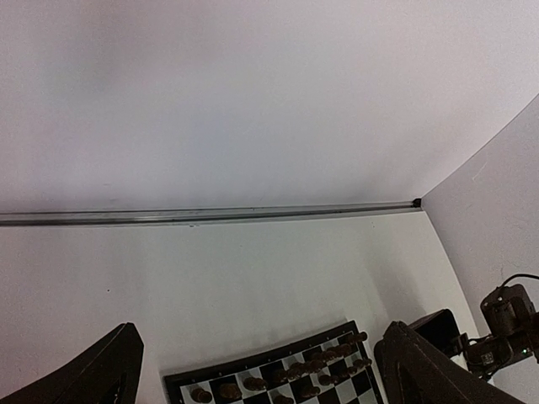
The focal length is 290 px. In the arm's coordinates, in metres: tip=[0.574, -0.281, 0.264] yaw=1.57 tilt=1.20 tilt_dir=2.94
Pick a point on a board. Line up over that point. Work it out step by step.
Board: pixel (358, 389)
Going straight down, the gripper lands at: (162, 375)
Offset right in the picture: about 0.262 m
Offset up in the picture: about -0.014 m
Picture right, in the arm's axes = (cos(yaw), sin(yaw)) = (cos(1.57), sin(1.57)) = (0.001, 1.000)
Picture up, in the arm's axes = (-sin(yaw), cos(yaw)) = (-1.000, 0.001)
Move = offset right * picture right + offset up * picture up = 0.262 * (0.001, 1.000) + (-0.014) * (-1.000, 0.001) = (0.014, 0.262) m
Goal = tip + move = (0.574, -0.281) + (0.014, 0.262) = (0.588, -0.019) m
Distance to move = sqrt(0.014^2 + 0.262^2) = 0.262 m
Already lined up (within 0.02 m)? 0.262 >= 0.02, so no
